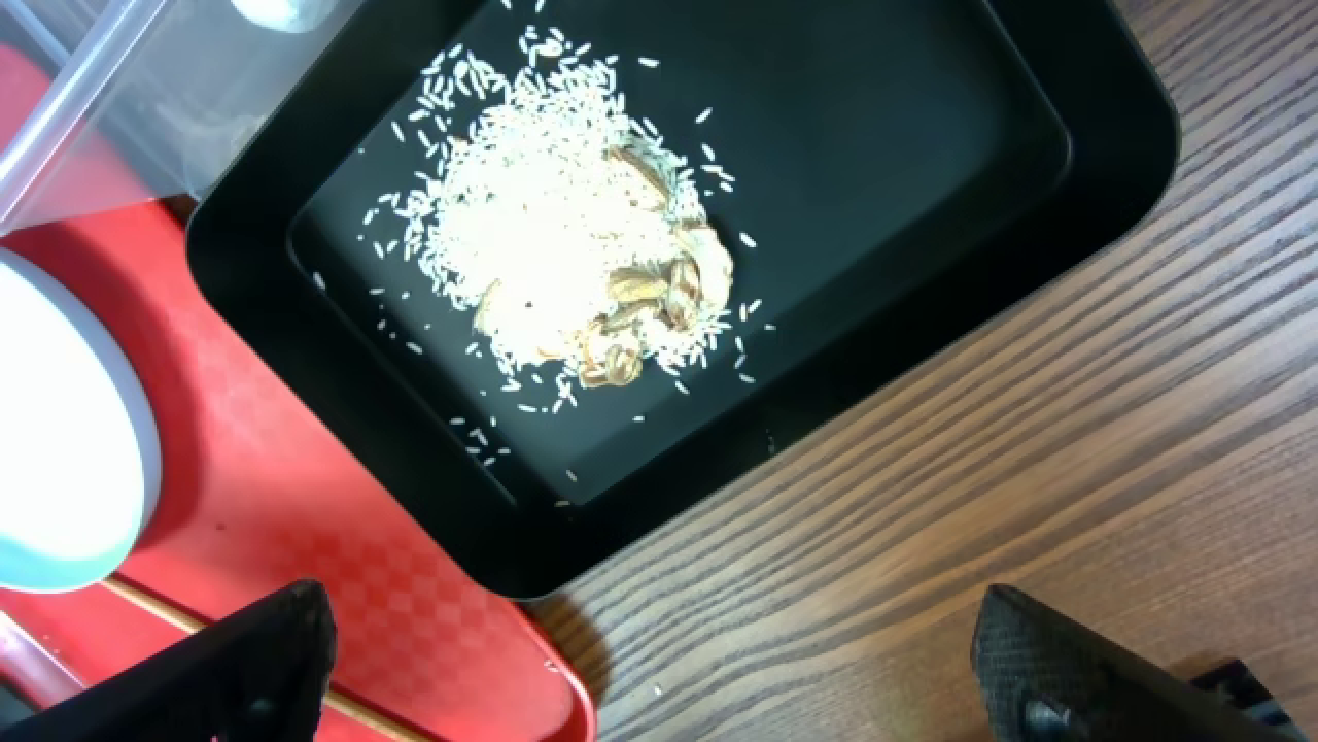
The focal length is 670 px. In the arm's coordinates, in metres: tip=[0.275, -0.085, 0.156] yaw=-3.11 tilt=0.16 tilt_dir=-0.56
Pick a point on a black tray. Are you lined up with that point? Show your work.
Black tray: pixel (944, 137)
Where the gripper would land: (715, 320)
Gap right in the picture ≈ 0.072 m
Gap up in the picture ≈ 0.064 m
Picture right, in the arm's axes = (cos(yaw), sin(yaw)) = (cos(-3.11), sin(-3.11)) = (-1.000, -0.032)
Picture up, in the arm's axes = (-sin(yaw), cos(yaw)) = (0.032, -1.000)
Move = gap right · picture right + gap up · picture up = 0.072 · (-1.000, -0.032) + 0.064 · (0.032, -1.000) = (-0.070, -0.066) m
New position = tip + move = (0.275, -0.085) + (-0.070, -0.066) = (0.205, -0.151) m
Distance to move = √((-0.070)² + (-0.066)²) = 0.096 m
Lined up (within 0.02 m)? 0.096 ≥ 0.02, so no
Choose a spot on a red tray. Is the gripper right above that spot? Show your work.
Red tray: pixel (276, 514)
Where the gripper would land: (715, 320)
Gap right in the picture ≈ -0.205 m
Gap up in the picture ≈ -0.107 m
Picture right, in the arm's axes = (cos(yaw), sin(yaw)) = (cos(-3.11), sin(-3.11)) = (-1.000, -0.032)
Picture up, in the arm's axes = (-sin(yaw), cos(yaw)) = (0.032, -1.000)
Move = gap right · picture right + gap up · picture up = -0.205 · (-1.000, -0.032) + (-0.107) · (0.032, -1.000) = (0.202, 0.114) m
New position = tip + move = (0.275, -0.085) + (0.202, 0.114) = (0.477, 0.029) m
Distance to move = √(0.202² + 0.114²) = 0.232 m
Lined up (within 0.02 m)? 0.232 ≥ 0.02, so no
